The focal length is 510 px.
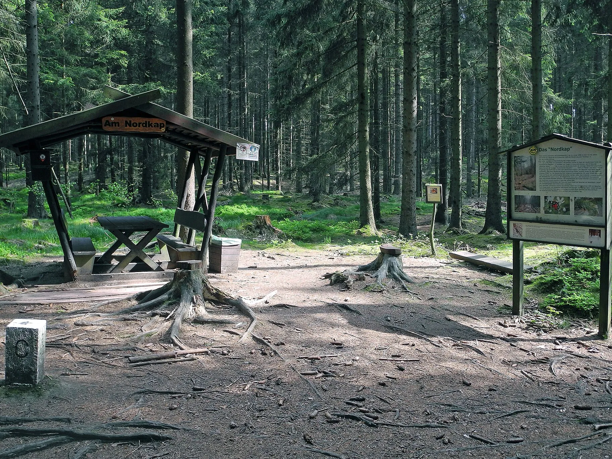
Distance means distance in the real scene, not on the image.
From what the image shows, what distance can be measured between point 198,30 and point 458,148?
52.7 ft

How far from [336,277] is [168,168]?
27.7 m

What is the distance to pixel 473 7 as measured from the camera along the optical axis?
18510 millimetres

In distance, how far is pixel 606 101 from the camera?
117 ft

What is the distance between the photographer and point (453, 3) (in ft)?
57.6

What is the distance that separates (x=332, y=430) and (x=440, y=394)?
49.1 inches

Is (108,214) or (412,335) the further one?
(108,214)

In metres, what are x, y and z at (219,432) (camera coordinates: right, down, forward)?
(-0.65, 1.53, 3.86)

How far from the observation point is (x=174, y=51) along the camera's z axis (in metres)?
29.2

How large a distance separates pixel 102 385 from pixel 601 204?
575cm

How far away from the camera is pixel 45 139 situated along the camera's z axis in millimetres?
8973

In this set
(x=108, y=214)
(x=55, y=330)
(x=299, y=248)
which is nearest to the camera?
(x=55, y=330)

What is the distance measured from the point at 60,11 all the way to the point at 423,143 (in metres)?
37.5

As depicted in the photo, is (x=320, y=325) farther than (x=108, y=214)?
No

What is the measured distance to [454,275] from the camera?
10.3 meters

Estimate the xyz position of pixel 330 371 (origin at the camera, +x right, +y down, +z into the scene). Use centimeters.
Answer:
(25, 145, 518)

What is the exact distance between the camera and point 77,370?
5.11 meters

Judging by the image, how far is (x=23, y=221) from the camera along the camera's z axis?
18.0 m

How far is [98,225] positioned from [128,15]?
53.4 feet

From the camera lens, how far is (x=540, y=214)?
6.65m

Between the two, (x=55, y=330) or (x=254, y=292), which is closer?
(x=55, y=330)

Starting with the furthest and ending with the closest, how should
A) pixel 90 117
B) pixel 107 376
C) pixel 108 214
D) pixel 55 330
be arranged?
1. pixel 108 214
2. pixel 90 117
3. pixel 55 330
4. pixel 107 376

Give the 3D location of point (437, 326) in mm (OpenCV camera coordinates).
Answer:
(1768, 1308, 6853)
